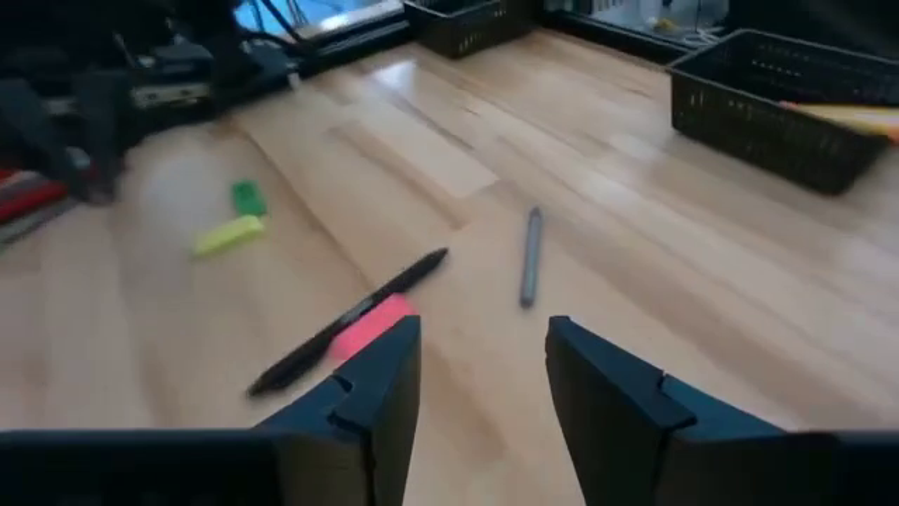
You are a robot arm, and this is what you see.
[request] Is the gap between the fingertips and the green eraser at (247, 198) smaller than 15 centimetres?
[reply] nope
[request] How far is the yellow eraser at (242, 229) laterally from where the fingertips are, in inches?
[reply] Just about 6 inches left.
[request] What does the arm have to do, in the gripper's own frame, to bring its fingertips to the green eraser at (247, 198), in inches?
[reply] In the end effector's own frame, reaching the green eraser at (247, 198) takes a move of 7 inches left, 1 inch down and 10 inches forward.
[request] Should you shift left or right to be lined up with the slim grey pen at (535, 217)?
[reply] I'm going with right.
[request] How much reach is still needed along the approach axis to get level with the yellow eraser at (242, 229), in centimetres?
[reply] Approx. 23 centimetres.
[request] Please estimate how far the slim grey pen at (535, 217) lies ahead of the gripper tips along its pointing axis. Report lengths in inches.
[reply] The slim grey pen at (535, 217) is 8 inches ahead.
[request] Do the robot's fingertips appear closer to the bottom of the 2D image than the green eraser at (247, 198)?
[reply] Yep.
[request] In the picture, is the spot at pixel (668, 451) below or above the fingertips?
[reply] The spot at pixel (668, 451) appears below the fingertips in the picture.
